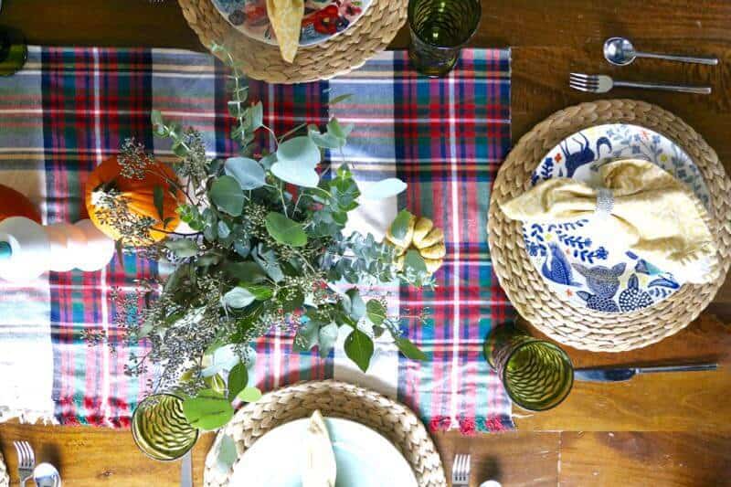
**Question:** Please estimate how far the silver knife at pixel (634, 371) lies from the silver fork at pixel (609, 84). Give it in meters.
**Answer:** 0.42 m

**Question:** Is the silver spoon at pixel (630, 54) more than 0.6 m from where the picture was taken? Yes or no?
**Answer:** yes

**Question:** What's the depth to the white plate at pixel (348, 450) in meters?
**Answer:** 1.29 m

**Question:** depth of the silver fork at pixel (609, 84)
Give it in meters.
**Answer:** 1.31 m

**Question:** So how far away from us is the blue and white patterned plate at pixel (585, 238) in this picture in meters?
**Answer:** 1.29 m

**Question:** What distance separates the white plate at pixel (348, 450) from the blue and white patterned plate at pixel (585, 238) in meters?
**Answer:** 0.45 m

